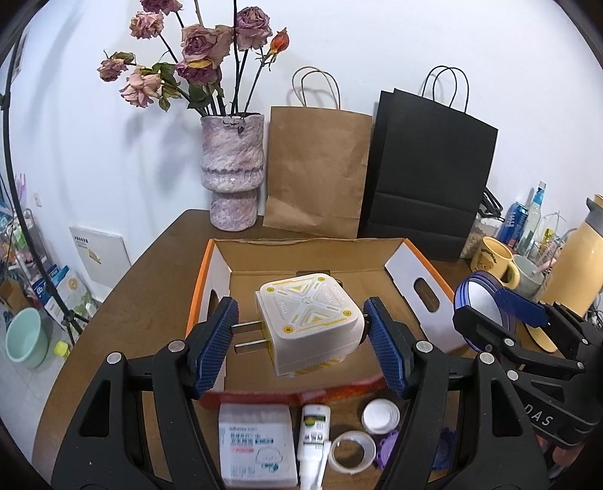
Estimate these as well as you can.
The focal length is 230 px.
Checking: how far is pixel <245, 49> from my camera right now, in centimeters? ~24.1 centimeters
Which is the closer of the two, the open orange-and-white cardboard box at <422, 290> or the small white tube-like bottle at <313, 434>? the small white tube-like bottle
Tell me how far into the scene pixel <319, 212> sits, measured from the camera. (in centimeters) ~47.2 centimeters
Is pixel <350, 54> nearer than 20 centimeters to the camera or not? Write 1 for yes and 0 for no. 0
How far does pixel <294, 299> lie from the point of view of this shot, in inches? ~4.2 inches
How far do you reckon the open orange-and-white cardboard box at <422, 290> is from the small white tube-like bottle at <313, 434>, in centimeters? ~26.2 centimeters
